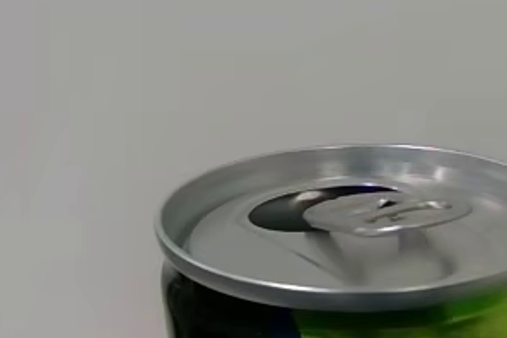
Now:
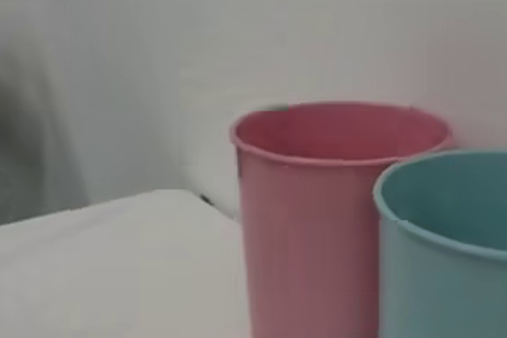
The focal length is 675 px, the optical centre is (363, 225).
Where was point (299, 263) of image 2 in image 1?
out of view
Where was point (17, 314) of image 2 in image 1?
out of view
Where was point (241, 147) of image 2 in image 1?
out of view
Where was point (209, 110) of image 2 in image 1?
out of view
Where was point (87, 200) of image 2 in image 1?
out of view
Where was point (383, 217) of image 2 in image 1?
out of view
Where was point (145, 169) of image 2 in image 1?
out of view
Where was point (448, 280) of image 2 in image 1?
out of view
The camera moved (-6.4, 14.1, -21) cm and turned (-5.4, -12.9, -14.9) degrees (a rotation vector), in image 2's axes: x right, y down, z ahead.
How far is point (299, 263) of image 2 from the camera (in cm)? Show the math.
In image 1: out of view, so can't triangulate
Depth ≈ 45.6 cm
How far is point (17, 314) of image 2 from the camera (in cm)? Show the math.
In image 1: out of view, so can't triangulate
Depth ≈ 65.7 cm
